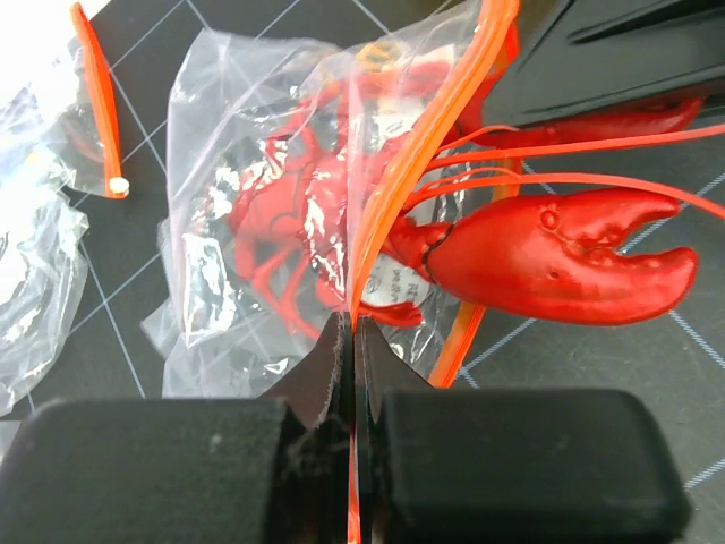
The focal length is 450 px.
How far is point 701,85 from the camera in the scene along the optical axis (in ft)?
0.39

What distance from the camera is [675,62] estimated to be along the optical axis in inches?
4.87

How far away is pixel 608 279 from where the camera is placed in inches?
5.14

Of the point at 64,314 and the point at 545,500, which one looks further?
the point at 64,314

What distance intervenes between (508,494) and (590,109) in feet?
0.46

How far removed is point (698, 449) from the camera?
218mm

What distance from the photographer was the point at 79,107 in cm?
40.3

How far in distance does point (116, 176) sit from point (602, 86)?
0.38 metres

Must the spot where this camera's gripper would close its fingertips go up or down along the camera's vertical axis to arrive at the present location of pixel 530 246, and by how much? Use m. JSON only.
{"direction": "up", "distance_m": 0.027}

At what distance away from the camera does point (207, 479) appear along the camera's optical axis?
3.1 centimetres

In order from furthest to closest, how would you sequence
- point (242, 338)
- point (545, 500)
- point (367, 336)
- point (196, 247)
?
point (196, 247) → point (242, 338) → point (367, 336) → point (545, 500)

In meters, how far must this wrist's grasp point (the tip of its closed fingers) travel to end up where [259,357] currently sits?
0.14

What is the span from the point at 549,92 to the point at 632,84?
0.077ft

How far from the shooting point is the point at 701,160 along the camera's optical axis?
24.6 centimetres

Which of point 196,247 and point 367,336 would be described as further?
point 196,247

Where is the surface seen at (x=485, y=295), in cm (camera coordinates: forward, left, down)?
(15.7, -4.3, 0.7)

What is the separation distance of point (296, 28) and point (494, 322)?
0.29 metres

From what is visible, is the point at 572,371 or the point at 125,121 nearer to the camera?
the point at 572,371

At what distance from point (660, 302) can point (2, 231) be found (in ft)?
1.63

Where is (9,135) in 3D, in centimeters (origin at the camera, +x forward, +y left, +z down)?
(45.2, 36.4, -14.3)

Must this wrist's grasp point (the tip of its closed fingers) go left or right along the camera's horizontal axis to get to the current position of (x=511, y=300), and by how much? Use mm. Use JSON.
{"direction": "right", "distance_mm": 53}

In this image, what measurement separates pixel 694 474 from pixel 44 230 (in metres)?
0.48

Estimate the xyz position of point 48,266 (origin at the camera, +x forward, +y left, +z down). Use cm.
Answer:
(37.1, 26.6, -0.6)

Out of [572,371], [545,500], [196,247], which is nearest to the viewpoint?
[545,500]

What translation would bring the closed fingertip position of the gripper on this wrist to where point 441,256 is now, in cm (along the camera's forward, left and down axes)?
(1.6, -3.2, -2.5)

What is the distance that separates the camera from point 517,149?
15.4 cm

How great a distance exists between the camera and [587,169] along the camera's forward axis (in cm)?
26.6
